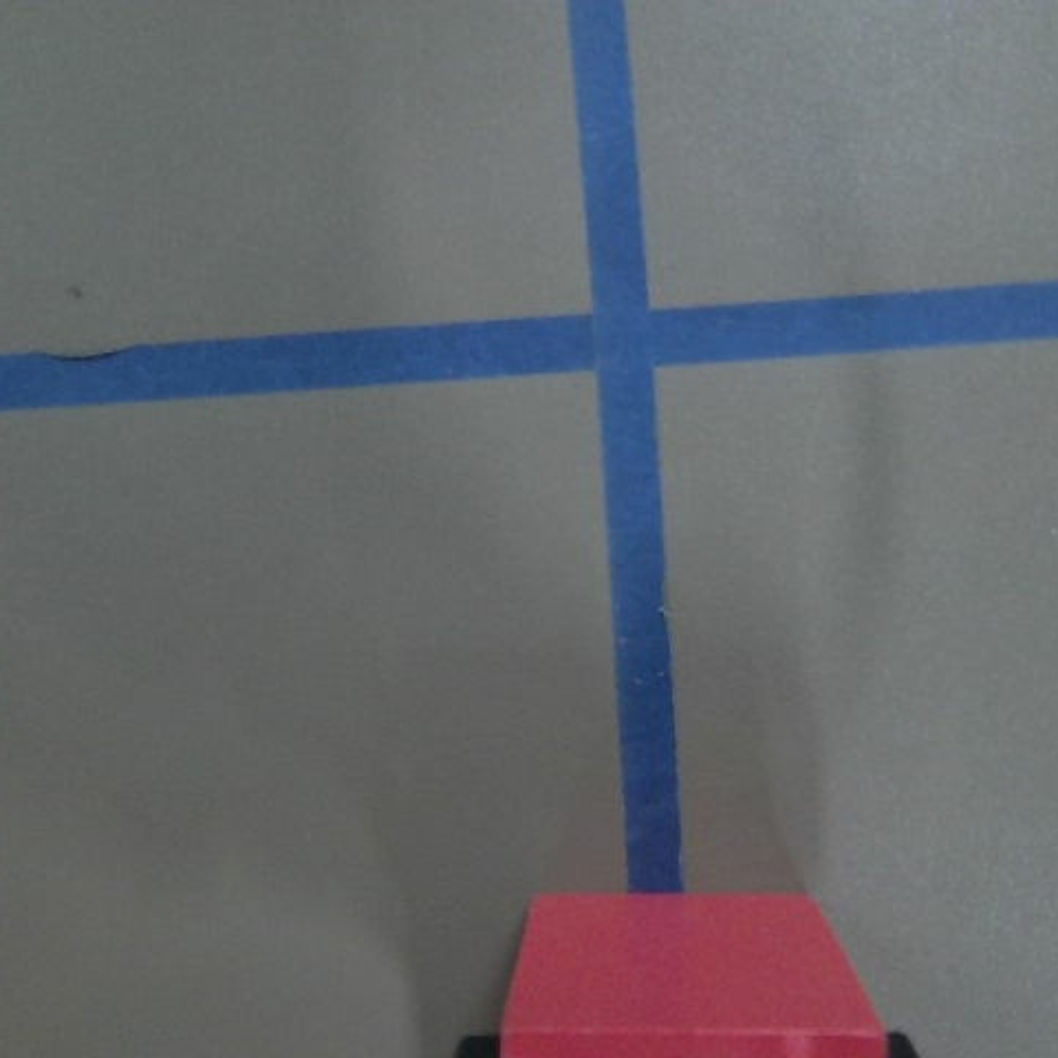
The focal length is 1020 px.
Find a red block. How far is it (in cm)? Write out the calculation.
Position in the image: (710, 975)
Edge pixels: (514, 976), (856, 976)
Apparent size = 856 − 514 = 342 px
True size ≈ 5.0 cm
Depth = focal length × true size / apparent size = 1020 × 5.0 / 342 = 14.9 cm
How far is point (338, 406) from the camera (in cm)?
18.3
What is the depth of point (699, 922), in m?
0.169
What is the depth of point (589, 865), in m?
0.182
